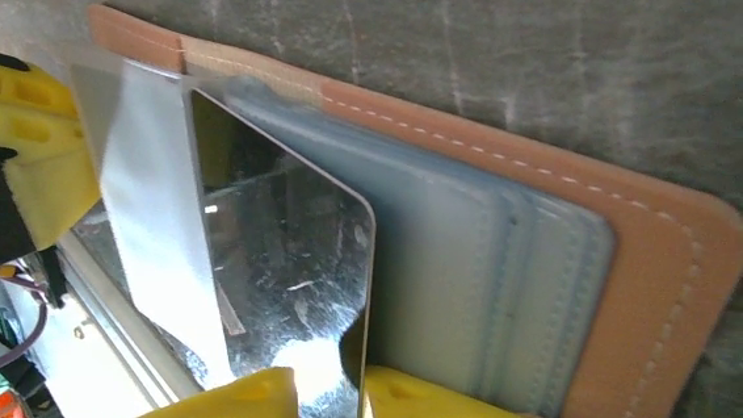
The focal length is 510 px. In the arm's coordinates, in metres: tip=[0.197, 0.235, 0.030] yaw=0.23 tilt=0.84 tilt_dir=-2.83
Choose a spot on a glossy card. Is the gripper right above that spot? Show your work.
Glossy card: pixel (282, 268)
Spot straight below the gripper: (346, 379)
Error right in the picture ≈ -0.020 m
Error up in the picture ≈ 0.014 m
Picture right, in the arm's axes = (cos(yaw), sin(yaw)) = (cos(0.23), sin(0.23)) = (0.974, 0.228)
Picture up, in the arm's axes = (-sin(yaw), cos(yaw)) = (-0.228, 0.974)
Move = error right · picture right + error up · picture up = -0.020 · (0.974, 0.228) + 0.014 · (-0.228, 0.974) = (-0.023, 0.009) m
Goal = tip + move = (0.197, 0.235) + (-0.023, 0.009) = (0.174, 0.244) m
Distance to move = √((-0.023)² + 0.009²) = 0.025 m
Lined up (within 0.02 m)? 0.025 ≥ 0.02, so no
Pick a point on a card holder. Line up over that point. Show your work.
Card holder: pixel (643, 281)
Spot straight below the gripper: (346, 379)
Error right in the picture ≈ 0.037 m
Error up in the picture ≈ 0.039 m
Picture right, in the arm's axes = (cos(yaw), sin(yaw)) = (cos(0.23), sin(0.23)) = (0.974, 0.228)
Picture up, in the arm's axes = (-sin(yaw), cos(yaw)) = (-0.228, 0.974)
Move = error right · picture right + error up · picture up = 0.037 · (0.974, 0.228) + 0.039 · (-0.228, 0.974) = (0.027, 0.046) m
Goal = tip + move = (0.197, 0.235) + (0.027, 0.046) = (0.224, 0.281) m
Distance to move = √(0.027² + 0.046²) = 0.053 m
Already lined up (within 0.02 m)? 0.053 ≥ 0.02, so no
